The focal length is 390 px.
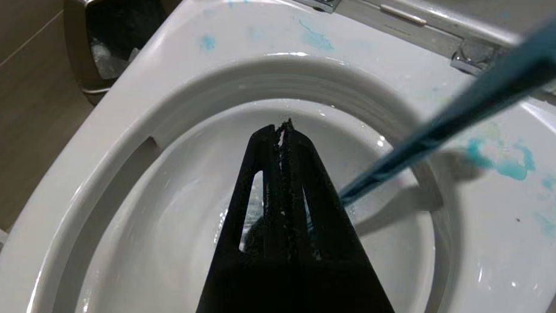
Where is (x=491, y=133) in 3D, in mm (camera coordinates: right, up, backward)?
(169, 18, -324)

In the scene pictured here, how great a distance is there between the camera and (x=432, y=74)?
13.76 inches

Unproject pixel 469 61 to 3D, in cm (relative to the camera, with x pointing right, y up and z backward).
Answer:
(16.1, 8.0, -34.3)

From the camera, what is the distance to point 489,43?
322 mm

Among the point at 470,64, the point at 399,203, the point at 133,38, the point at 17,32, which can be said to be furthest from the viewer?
the point at 133,38

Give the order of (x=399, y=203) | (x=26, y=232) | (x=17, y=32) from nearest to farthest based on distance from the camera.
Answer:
(x=26, y=232)
(x=399, y=203)
(x=17, y=32)

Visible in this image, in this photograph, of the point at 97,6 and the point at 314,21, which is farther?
the point at 97,6

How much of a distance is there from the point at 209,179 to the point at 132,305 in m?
0.15

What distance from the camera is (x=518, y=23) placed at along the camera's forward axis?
302 mm

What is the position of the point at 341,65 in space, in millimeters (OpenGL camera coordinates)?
(57, 82, -357)

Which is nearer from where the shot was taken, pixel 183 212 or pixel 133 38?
pixel 183 212

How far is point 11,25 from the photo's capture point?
1.754 feet

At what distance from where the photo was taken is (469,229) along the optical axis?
11.61 inches

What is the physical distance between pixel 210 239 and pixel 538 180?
313 millimetres

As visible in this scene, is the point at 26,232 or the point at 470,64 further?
the point at 470,64

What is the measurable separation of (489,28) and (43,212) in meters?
0.38

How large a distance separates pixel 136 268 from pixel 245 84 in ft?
0.71

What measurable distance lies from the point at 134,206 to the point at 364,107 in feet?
0.81

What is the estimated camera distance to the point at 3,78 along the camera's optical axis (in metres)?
0.56

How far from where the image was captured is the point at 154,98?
0.34 m

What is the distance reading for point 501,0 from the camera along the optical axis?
0.29m

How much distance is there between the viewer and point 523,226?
29.5cm

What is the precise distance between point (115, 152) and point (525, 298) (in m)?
0.33
